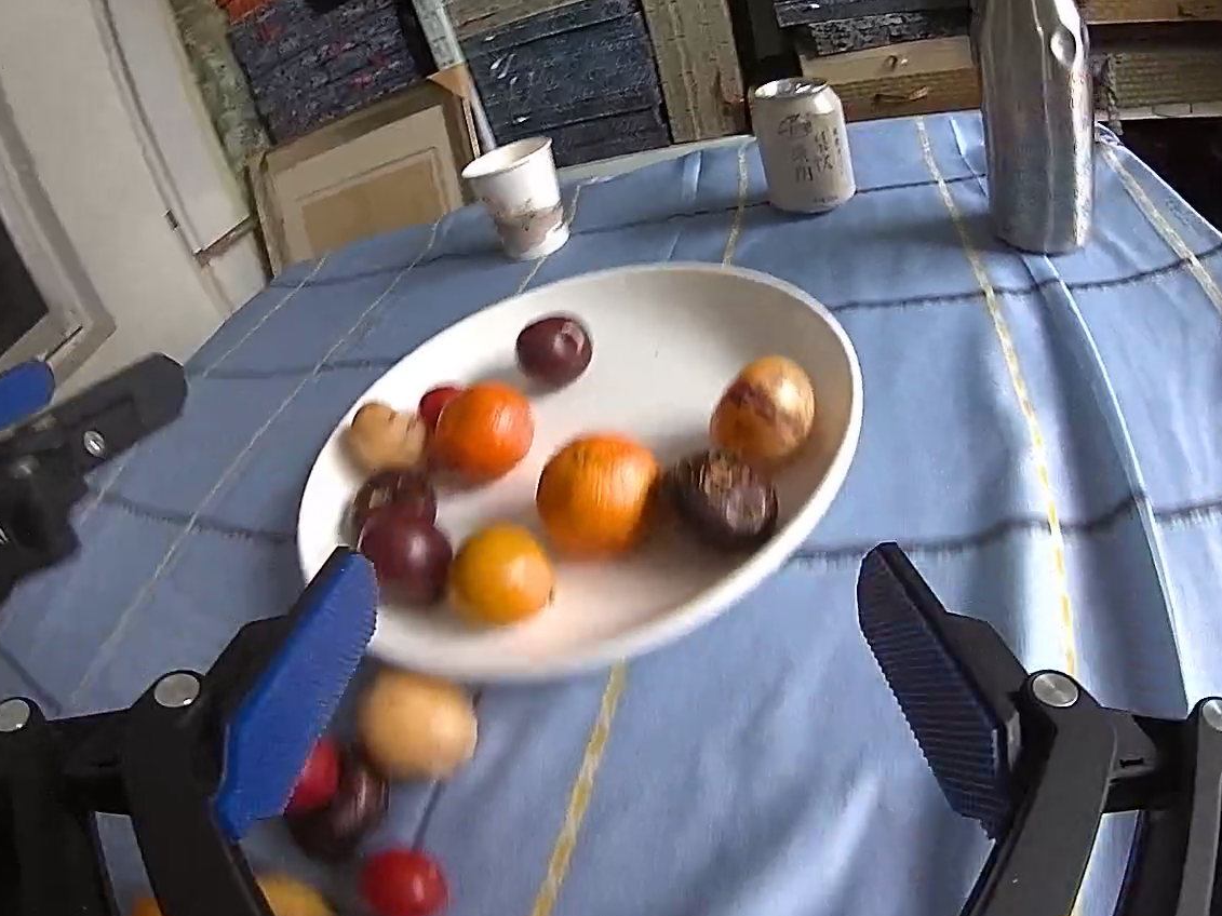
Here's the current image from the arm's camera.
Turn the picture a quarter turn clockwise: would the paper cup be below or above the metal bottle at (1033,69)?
Above
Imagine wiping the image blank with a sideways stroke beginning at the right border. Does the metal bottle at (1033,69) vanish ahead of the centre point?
Yes
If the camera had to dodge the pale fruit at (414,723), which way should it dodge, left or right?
Right
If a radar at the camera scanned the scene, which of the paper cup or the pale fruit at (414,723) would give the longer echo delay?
The paper cup
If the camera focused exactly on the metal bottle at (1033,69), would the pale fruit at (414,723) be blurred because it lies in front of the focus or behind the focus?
In front of the focus
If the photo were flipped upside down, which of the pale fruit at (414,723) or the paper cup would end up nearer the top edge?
The pale fruit
